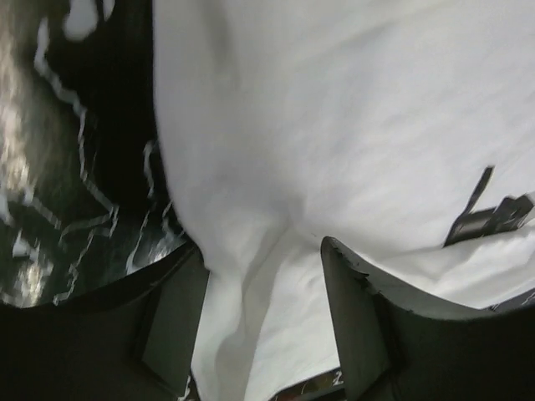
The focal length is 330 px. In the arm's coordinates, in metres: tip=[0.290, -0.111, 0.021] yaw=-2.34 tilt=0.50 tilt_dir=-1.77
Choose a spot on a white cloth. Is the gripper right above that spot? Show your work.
White cloth: pixel (349, 120)
Going straight down, the gripper lands at: (254, 230)
Gap right in the picture: about 0.047 m
Gap up in the picture: about 0.049 m
Picture right, in the arm's axes = (cos(yaw), sin(yaw)) = (cos(-2.34), sin(-2.34)) = (-0.696, -0.718)
Picture up, in the arm's axes = (-sin(yaw), cos(yaw)) = (0.718, -0.696)
Move = gap right * picture right + gap up * picture up = 0.047 * (-0.696, -0.718) + 0.049 * (0.718, -0.696) = (0.002, -0.068) m
Target = tip + move = (0.290, -0.111) + (0.002, -0.068) = (0.292, -0.179) m
Length of the move = sqrt(0.002^2 + (-0.068)^2) = 0.068 m
Lined up (within 0.02 m)? 0.068 >= 0.02, so no
